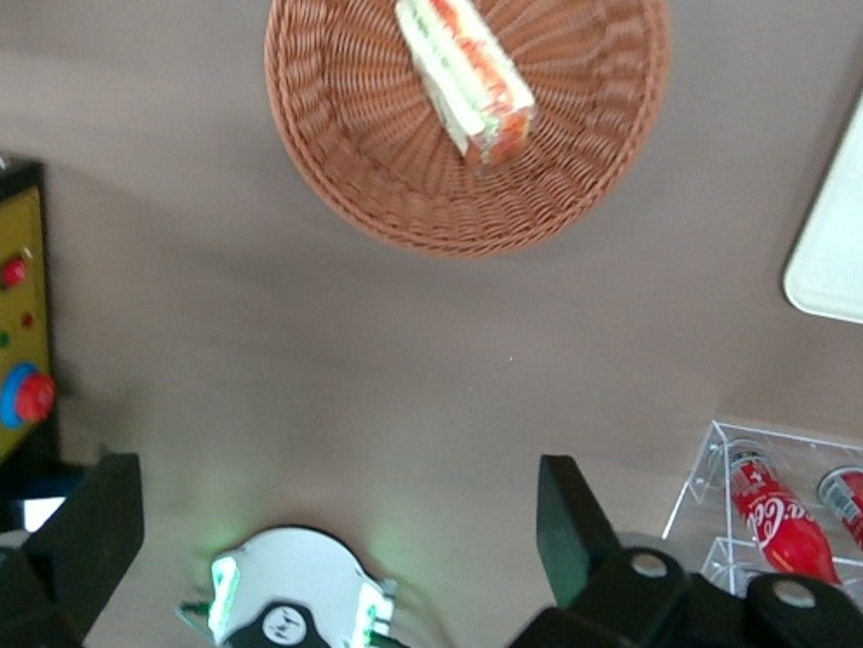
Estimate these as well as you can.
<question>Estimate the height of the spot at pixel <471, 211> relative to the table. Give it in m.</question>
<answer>About 0.026m</answer>
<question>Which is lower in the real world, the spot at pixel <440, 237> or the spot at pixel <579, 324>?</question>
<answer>The spot at pixel <579, 324></answer>
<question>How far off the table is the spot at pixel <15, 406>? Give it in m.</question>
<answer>About 0.086m</answer>
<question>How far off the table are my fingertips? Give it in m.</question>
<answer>About 0.430m</answer>
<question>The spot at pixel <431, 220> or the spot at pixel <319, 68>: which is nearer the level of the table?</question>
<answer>The spot at pixel <319, 68></answer>
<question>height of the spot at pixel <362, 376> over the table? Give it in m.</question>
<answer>About 0.000m</answer>
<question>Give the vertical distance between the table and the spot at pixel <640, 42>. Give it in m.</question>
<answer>About 0.045m</answer>
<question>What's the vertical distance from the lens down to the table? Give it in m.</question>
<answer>About 0.564m</answer>
